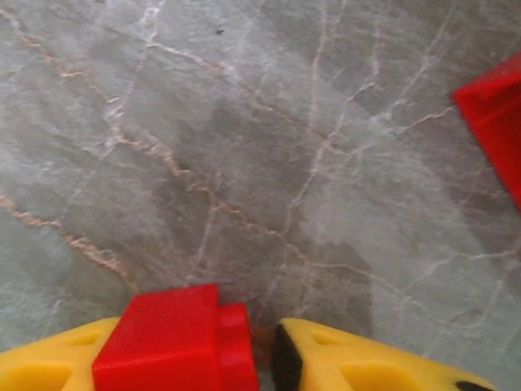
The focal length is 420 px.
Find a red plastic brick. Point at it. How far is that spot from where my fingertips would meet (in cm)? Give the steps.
Where the fingertips would meet: pixel (205, 336), depth ≈ 9.3 cm
Red plastic brick: pixel (174, 374), depth ≈ 6.3 cm
Ahead = object depth - fingertip depth = 6.3 - 9.3 = -3.0 cm
Right of the fingertips ≈ -0.5 cm
Down from the fingertips ≈ -0.5 cm
Distance = sqrt(ahead^2 + right^2 + down^2) = sqrt((-3.0)^2 + (-0.5)^2 + (-0.5)^2) = 3.1 cm
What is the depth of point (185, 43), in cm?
9.0
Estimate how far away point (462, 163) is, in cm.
8.7
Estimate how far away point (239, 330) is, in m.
0.076
